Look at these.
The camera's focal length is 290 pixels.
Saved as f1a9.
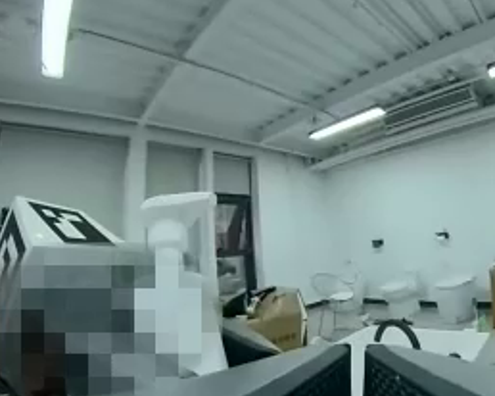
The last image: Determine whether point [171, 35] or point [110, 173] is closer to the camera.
That would be point [171, 35].
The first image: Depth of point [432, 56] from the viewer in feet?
The depth is 7.1ft.
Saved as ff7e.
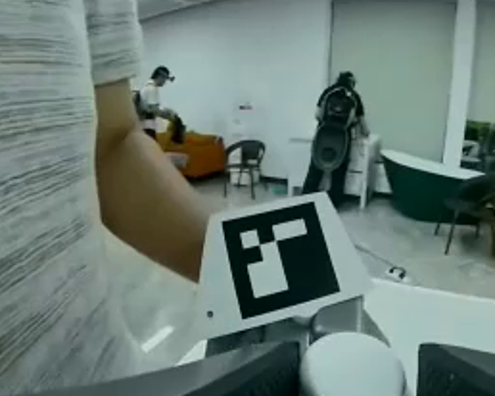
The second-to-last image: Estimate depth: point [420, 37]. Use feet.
It's about 7.1ft away.
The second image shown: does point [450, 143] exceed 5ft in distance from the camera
yes
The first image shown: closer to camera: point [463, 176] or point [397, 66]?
Point [397, 66], it seems.
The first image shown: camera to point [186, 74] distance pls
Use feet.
Roughly 10.0ft.
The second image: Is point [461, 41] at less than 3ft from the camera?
no
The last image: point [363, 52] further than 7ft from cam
yes
